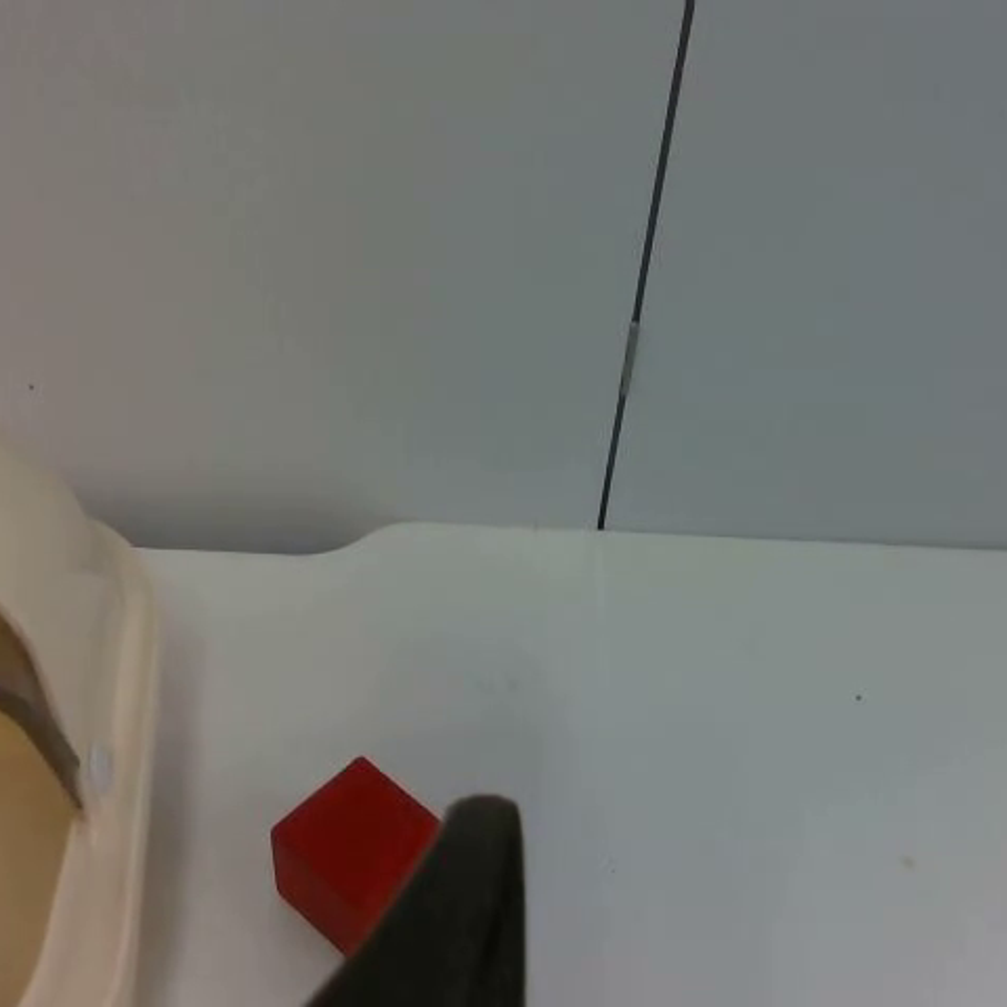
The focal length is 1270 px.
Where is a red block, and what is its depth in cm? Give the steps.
Position in the image: (347, 846)
Edge pixels: (296, 910), (399, 786)
Size in the image = √((399 - 296)² + (910 - 786)²) = 161 px
Real size ≈ 6.5 cm
Depth = focal length · real size / size in the image = 1270 · 6.5 / 161 = 51.3 cm
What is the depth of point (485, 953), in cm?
8.5
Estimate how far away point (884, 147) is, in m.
0.541
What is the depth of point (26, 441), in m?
0.643
